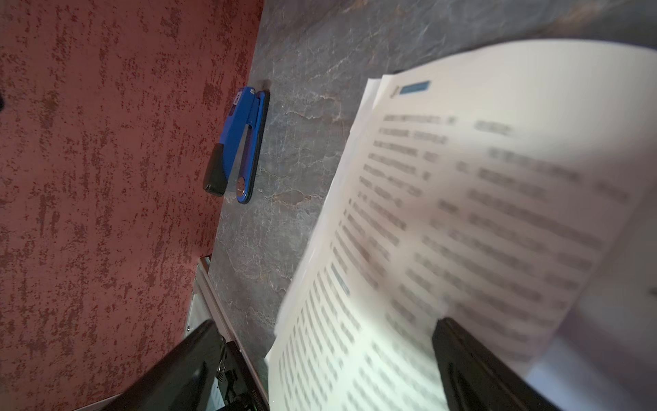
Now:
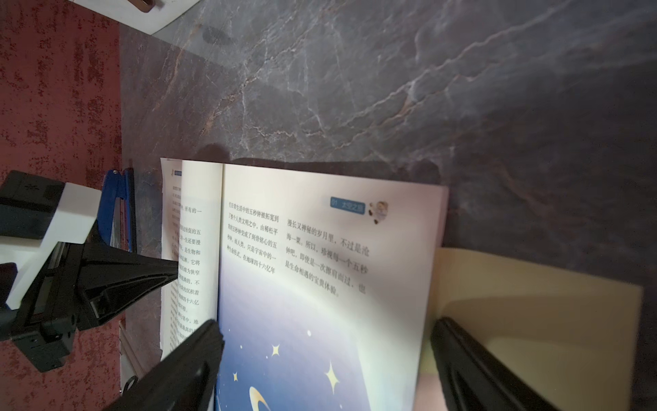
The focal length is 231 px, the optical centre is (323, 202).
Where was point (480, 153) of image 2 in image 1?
out of view
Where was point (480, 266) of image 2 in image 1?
out of view
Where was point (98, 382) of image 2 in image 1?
[169, 311]
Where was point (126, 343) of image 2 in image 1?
[204, 284]
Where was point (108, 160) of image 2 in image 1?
[227, 79]
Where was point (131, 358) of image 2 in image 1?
[211, 306]
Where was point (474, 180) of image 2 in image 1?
out of view
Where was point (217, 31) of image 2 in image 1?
out of view
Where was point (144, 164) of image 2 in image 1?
[299, 90]
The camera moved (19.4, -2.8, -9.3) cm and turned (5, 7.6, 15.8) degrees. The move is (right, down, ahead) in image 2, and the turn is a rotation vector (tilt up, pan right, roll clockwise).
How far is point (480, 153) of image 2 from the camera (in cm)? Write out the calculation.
In image 1: out of view, so can't triangulate
Depth by eye ≈ 8.8 cm
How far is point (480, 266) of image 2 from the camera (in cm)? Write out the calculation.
In image 1: out of view, so can't triangulate
Depth by eye ≈ 8.9 cm
